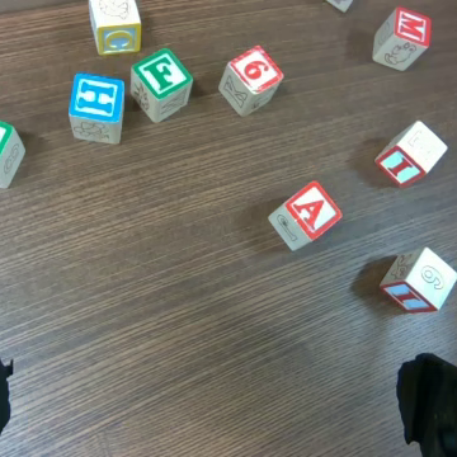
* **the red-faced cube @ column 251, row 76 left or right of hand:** Right
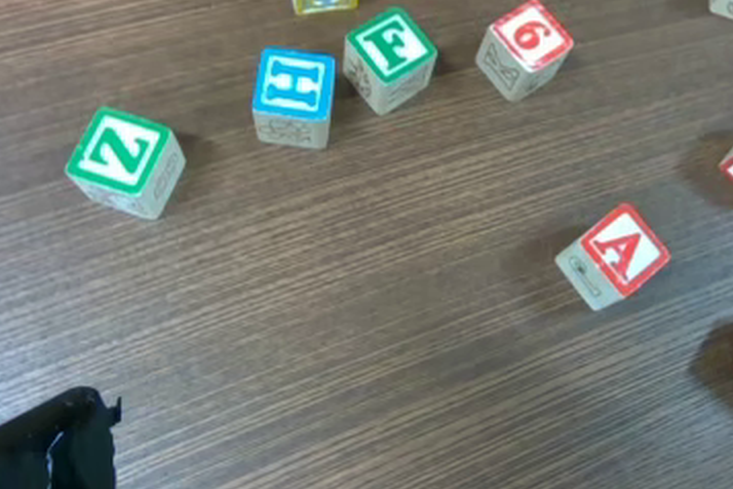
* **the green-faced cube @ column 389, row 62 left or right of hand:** Left
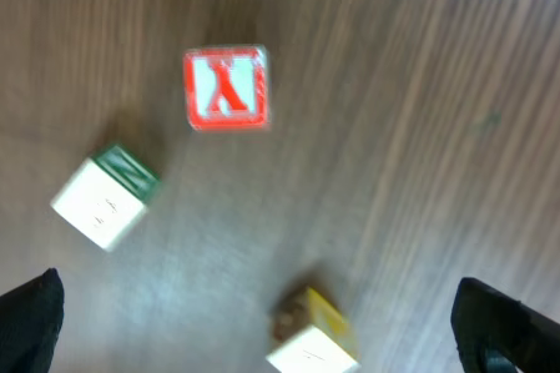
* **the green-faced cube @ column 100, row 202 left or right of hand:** Left
